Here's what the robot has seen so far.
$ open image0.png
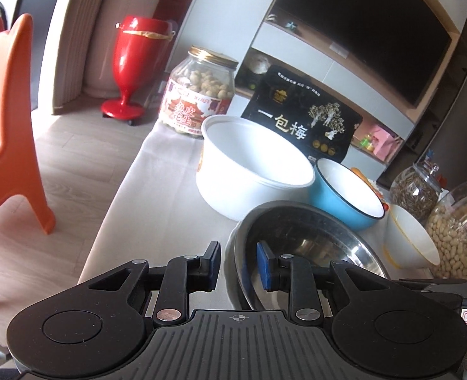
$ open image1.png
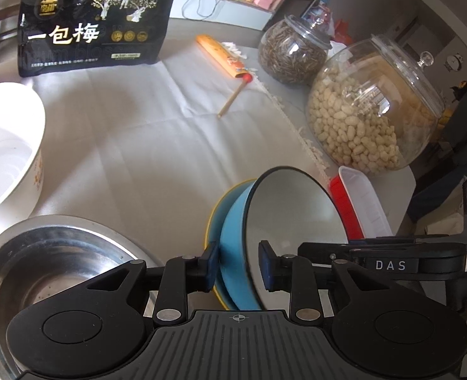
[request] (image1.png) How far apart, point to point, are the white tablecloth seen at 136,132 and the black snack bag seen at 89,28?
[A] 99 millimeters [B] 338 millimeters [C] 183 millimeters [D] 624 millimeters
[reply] C
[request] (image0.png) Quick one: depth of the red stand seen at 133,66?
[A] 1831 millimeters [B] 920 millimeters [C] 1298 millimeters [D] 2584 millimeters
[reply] B
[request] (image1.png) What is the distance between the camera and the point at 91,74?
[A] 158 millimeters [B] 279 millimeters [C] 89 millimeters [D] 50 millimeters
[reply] B
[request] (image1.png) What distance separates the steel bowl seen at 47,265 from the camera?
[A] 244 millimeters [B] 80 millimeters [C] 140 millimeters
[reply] C
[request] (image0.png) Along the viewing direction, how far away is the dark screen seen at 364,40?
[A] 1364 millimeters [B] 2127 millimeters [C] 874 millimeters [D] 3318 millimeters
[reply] A
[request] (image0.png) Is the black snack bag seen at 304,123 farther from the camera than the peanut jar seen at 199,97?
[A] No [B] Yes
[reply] B
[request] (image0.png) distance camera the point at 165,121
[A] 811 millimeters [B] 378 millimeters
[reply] B
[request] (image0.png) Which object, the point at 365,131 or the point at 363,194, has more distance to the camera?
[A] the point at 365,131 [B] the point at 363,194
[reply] A
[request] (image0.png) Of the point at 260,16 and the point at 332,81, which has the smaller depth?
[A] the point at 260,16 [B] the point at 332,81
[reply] A
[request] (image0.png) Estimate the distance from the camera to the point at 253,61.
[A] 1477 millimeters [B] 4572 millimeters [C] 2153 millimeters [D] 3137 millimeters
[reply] A
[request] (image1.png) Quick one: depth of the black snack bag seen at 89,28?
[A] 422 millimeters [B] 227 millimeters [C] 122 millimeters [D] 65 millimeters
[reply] B
